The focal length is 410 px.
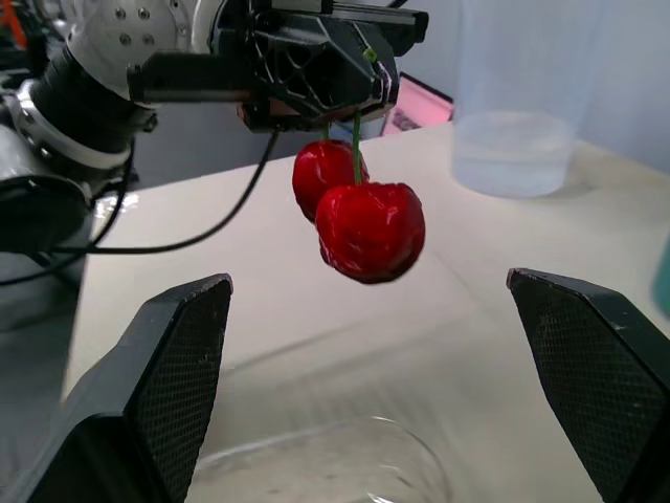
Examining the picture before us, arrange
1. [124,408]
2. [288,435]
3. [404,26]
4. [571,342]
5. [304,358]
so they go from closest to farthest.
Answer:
[124,408] → [571,342] → [404,26] → [288,435] → [304,358]

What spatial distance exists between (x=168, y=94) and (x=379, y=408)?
262mm

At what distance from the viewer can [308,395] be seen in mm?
328

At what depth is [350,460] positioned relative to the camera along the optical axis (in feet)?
0.926

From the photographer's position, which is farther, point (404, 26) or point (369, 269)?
point (404, 26)

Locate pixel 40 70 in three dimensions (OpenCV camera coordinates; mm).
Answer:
(-172, -106, 236)

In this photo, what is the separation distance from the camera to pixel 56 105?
22.7cm

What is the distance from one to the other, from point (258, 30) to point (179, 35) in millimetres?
94

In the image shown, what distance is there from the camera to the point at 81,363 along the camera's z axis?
0.375 m

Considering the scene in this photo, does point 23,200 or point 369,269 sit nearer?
point 369,269

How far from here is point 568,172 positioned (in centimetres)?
58.7

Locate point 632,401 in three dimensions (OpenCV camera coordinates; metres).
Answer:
(0.045, 0.023, 0.061)

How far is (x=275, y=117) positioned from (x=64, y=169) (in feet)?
0.561

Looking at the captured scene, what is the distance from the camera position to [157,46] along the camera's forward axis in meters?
0.206

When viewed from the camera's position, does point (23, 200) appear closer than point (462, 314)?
Yes

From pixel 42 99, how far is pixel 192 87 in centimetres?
15.1

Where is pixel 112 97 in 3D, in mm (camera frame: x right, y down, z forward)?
(-124, -86, 225)

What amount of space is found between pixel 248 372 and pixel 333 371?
0.240 ft

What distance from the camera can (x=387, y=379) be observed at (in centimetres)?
33.2

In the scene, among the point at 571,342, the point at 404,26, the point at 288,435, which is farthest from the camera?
the point at 288,435

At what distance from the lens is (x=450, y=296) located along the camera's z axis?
400 mm

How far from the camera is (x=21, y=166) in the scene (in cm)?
23.4

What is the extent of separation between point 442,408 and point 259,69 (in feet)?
0.880
